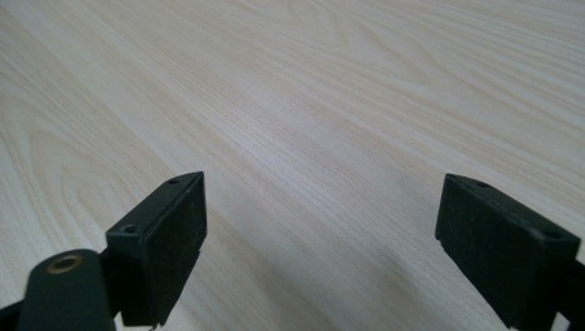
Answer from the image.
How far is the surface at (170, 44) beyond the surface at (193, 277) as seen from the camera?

Roughly 7.4 cm.

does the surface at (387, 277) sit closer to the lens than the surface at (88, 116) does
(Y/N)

Y

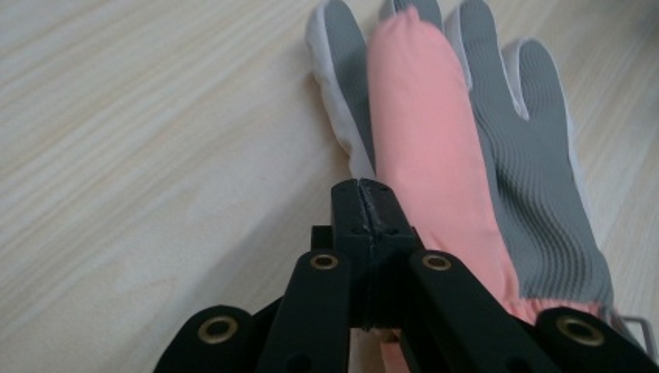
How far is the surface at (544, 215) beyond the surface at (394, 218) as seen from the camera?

Roughly 4.0 cm.

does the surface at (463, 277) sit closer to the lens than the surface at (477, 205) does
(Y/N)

Y

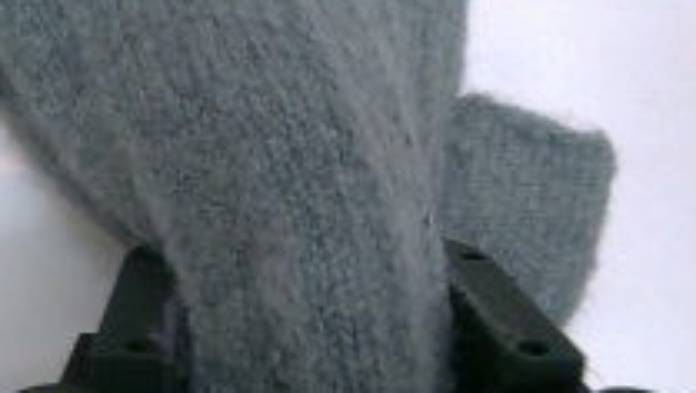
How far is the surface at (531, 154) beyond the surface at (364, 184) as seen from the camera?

Roughly 4.4 cm.

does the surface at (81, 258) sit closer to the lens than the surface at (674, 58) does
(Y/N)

Y

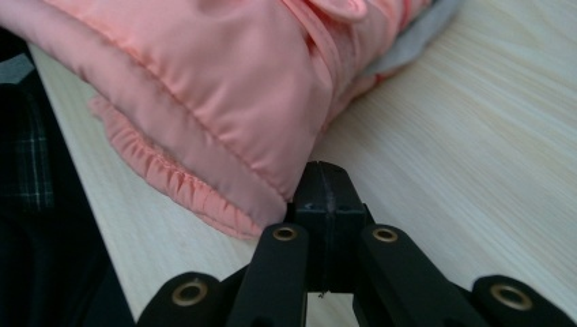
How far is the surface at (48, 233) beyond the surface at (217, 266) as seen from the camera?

Roughly 12.6 cm.

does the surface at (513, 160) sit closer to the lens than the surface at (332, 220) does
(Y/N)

N

